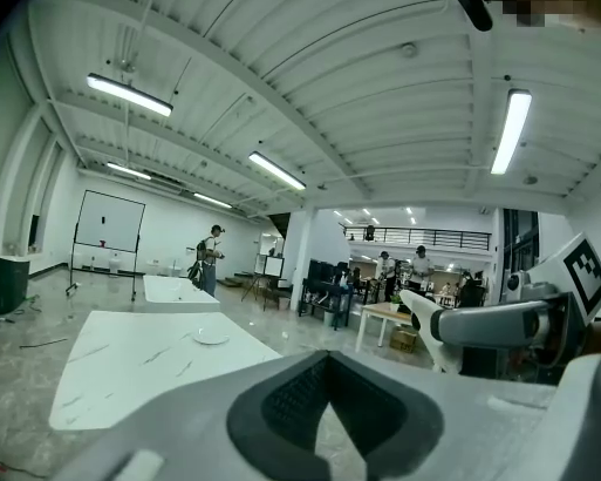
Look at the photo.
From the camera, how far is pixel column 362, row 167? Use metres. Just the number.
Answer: 2.83
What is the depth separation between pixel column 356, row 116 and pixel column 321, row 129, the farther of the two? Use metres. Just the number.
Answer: 0.37
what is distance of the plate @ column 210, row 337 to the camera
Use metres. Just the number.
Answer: 0.66
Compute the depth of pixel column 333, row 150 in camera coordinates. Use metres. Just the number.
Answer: 2.52
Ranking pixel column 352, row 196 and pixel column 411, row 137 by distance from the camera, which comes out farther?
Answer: pixel column 352, row 196
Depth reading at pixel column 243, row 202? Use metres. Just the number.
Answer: 5.45
